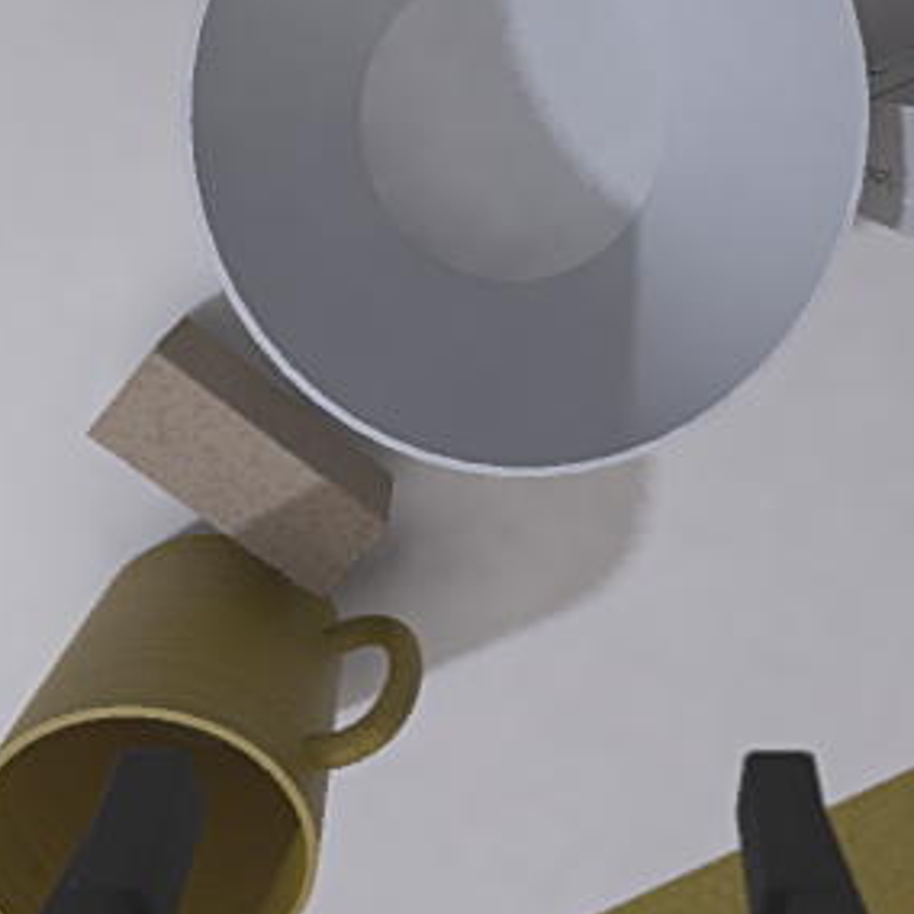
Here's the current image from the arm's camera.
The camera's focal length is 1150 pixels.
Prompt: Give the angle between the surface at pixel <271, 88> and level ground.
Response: Approx. 68°

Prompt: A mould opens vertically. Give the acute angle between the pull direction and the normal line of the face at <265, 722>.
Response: Approx. 89°

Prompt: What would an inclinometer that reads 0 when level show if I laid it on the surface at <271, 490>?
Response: Approx. 0°

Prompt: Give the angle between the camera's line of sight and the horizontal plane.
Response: Approx. 71°

